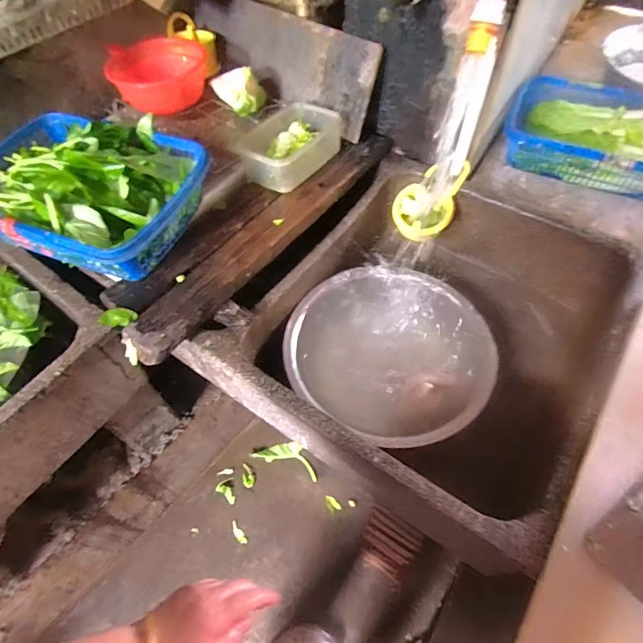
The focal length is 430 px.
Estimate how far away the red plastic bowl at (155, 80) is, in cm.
85.6
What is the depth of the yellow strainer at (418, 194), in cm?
83.5
